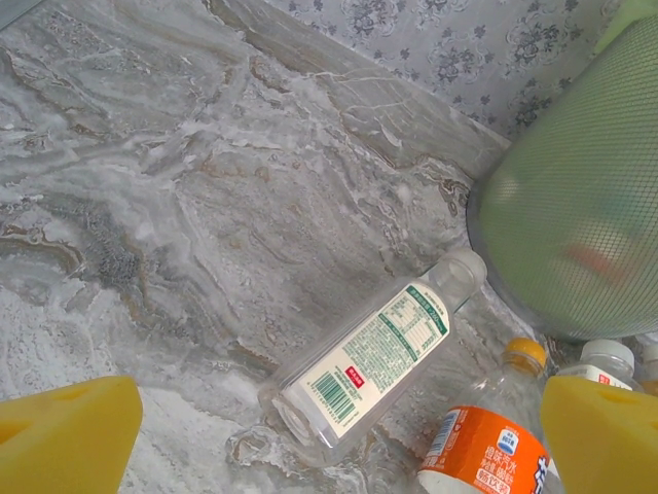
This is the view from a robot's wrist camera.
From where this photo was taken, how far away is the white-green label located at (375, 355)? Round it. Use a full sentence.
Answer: Relative to the camera, the white-green label located at (375, 355) sits at a depth of 10 inches.
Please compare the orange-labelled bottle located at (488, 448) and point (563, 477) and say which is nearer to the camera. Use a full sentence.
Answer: Comparing the orange-labelled bottle located at (488, 448) with point (563, 477), the nearer to the camera is point (563, 477).
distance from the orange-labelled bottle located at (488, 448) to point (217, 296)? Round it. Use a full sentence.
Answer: Taking depth into account, the orange-labelled bottle located at (488, 448) and point (217, 296) are 8 inches apart.
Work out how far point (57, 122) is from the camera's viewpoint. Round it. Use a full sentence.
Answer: From the lens, point (57, 122) is about 12 inches away.
